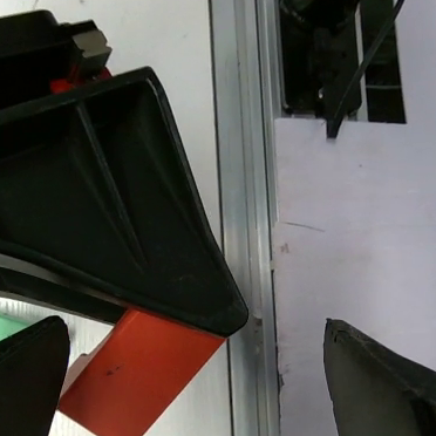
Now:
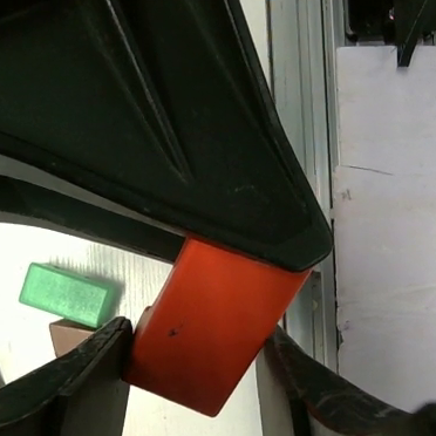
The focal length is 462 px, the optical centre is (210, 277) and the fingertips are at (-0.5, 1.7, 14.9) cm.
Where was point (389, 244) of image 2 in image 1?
[323, 293]
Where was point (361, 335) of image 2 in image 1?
[299, 378]
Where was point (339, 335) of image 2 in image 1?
[280, 378]
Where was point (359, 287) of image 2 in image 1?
[297, 333]
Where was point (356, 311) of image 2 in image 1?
[295, 355]
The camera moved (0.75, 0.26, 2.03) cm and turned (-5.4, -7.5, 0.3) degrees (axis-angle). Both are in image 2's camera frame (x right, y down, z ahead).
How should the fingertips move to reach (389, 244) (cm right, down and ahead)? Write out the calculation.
In image 1: (323, 293)
Lens distortion: small
With the camera's turn undone = (323, 293) rotated by (5.4, 7.5, -0.3) degrees = (390, 248)
Disparity in y = 248 - 244 = 4 px, too small to triangulate
Depth ≈ 35.0 cm
Right of the camera = (x - centre x) · depth / focal length = (389 - 210) · 35.0 / 462 = 13.6 cm
Down from the camera = (y - centre y) · depth / focal length = (244 - 277) · 35.0 / 462 = -2.5 cm
From the fingertips = (right, down, depth) - fingertips = (13.6, -2.5, 35.0) - (-0.5, 1.7, 14.9) = (14.1, -4.2, 20.1) cm
Between the fingers? no
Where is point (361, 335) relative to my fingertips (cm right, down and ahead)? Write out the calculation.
In image 1: (299, 378)
Lens distortion: small
With the camera's turn undone = (299, 378) rotated by (5.4, 7.5, -0.3) degrees = (362, 335)
Disparity in x = 362 - 361 = 1 px, too small to triangulate
Depth ≈ 35.2 cm
Right of the camera = (x - centre x) · depth / focal length = (361 - 210) · 35.2 / 462 = 11.5 cm
Down from the camera = (y - centre y) · depth / focal length = (335 - 277) · 35.2 / 462 = 4.4 cm
From the fingertips = (right, down, depth) - fingertips = (11.5, 4.4, 35.2) - (-0.5, 1.7, 14.9) = (12.0, 2.7, 20.3) cm
Between the fingers? no
